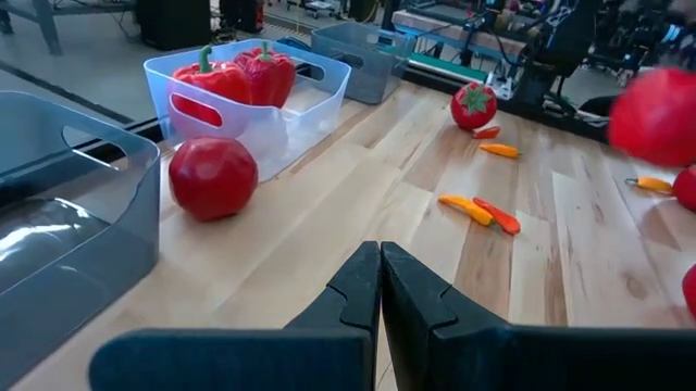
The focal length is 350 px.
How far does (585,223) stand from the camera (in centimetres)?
38.6

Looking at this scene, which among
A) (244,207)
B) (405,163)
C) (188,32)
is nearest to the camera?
(244,207)

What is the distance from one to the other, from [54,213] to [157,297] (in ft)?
0.383

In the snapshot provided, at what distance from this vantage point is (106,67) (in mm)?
2694

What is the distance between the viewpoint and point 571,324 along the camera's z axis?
0.262 metres

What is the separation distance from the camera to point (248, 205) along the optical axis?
0.305m

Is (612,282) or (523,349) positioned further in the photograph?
(612,282)

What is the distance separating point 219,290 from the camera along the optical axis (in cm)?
23.0

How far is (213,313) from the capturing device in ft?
0.708

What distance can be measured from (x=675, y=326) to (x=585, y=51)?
456 millimetres

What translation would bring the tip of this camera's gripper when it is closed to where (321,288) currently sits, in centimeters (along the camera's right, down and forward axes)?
(-3.0, 4.4, 13.7)

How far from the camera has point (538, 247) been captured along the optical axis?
0.334m

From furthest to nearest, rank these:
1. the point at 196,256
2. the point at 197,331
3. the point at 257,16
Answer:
the point at 257,16 > the point at 196,256 > the point at 197,331

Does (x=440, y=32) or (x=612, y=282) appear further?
(x=440, y=32)

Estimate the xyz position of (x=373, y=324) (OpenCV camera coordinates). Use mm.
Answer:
(4, 22, 60)

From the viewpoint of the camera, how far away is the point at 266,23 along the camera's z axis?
14.250 feet

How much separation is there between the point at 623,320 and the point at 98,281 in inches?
14.41

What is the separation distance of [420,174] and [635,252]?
0.762 ft

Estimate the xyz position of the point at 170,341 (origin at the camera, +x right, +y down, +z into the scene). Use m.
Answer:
(-0.018, 0.014, 0.034)

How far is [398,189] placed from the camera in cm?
37.0

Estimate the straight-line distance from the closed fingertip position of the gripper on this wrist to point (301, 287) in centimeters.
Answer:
14.8

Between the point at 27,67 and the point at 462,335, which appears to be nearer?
the point at 462,335

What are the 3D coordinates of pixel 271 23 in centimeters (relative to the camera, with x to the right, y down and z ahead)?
(-98.6, -218.9, 437.6)

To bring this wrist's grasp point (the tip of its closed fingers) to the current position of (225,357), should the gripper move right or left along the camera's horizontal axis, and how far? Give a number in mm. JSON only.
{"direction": "left", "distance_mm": 23}

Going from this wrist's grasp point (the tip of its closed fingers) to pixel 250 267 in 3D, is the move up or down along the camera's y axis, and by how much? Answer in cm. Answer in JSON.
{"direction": "down", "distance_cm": 3.0}

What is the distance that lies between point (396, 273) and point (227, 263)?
197 mm

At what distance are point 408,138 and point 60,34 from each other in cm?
394.7
